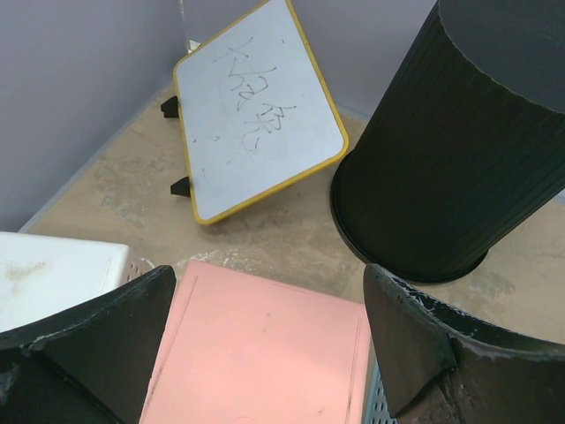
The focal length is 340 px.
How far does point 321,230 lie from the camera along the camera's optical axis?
18.47 inches

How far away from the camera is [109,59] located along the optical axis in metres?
0.484

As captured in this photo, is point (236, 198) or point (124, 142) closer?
point (236, 198)

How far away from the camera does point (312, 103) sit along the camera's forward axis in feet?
1.312

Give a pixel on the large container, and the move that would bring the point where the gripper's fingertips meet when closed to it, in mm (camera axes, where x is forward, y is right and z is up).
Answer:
[459,150], offset (129, 148, 77)

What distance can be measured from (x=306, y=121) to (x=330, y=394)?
0.282 m

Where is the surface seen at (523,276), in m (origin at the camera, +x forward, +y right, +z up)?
(0.468, 0.327, -0.084)

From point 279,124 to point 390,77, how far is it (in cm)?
23.1

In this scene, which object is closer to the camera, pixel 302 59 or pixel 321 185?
pixel 302 59

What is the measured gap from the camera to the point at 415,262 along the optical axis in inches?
16.11

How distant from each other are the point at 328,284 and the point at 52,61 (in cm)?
42.9

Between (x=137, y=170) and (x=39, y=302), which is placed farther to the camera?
(x=137, y=170)

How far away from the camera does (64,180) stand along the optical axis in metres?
0.479

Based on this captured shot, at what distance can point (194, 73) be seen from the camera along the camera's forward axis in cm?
51.8

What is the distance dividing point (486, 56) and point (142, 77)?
1.661ft

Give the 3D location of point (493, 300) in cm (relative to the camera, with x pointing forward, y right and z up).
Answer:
(44.5, 27.0, -11.2)

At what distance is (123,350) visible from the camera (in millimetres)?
100

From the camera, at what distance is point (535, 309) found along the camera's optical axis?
445mm
